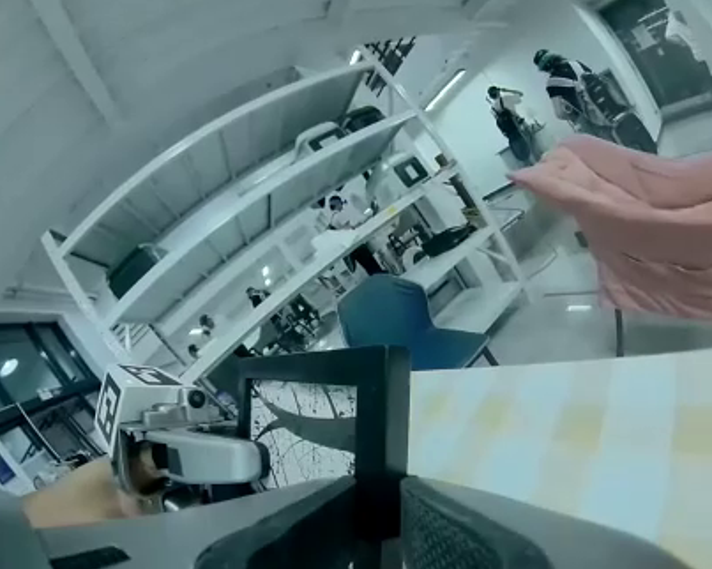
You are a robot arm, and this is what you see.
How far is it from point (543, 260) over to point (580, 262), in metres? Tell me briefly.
Straight line: 0.387 m.
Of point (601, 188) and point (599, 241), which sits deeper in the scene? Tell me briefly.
Point (601, 188) is further away.
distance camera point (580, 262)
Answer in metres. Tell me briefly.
It's 1.701 m away.
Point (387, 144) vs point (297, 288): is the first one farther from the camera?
Yes.
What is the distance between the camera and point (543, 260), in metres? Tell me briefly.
Point (543, 260) sits about 2.080 m away.
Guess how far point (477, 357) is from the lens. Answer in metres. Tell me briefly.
Its depth is about 0.934 m.
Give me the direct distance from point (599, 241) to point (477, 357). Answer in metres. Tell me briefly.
Somewhere around 0.606 m.
